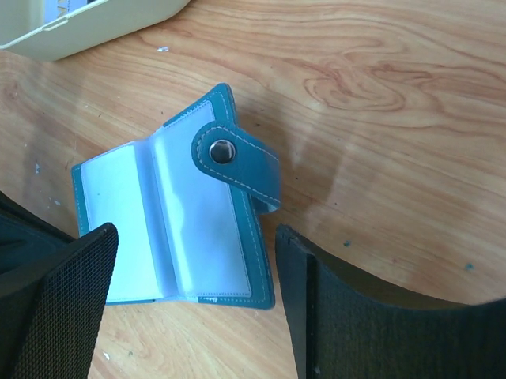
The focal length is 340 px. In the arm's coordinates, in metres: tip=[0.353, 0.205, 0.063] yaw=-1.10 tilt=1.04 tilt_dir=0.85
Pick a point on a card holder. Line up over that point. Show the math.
Card holder: at (183, 185)
Where the gripper would land: (217, 230)
Offset right in the picture ≈ -0.024 m
Offset up in the picture ≈ 0.022 m
Picture right, in the arm's axes = (cos(yaw), sin(yaw)) = (cos(-1.10), sin(-1.10)) = (0.454, -0.891)
Picture up, in the arm's axes = (-sin(yaw), cos(yaw)) = (0.891, 0.454)
Move = offset right × picture right + offset up × picture up = -0.024 × (0.454, -0.891) + 0.022 × (0.891, 0.454) = (0.009, 0.031) m
New position = tip + move = (0.353, 0.205) + (0.009, 0.031) = (0.362, 0.236) m
Distance to move = √(0.009² + 0.031²) = 0.032 m
Lined up before moving (within 0.02 m)? 0.032 ≥ 0.02, so no
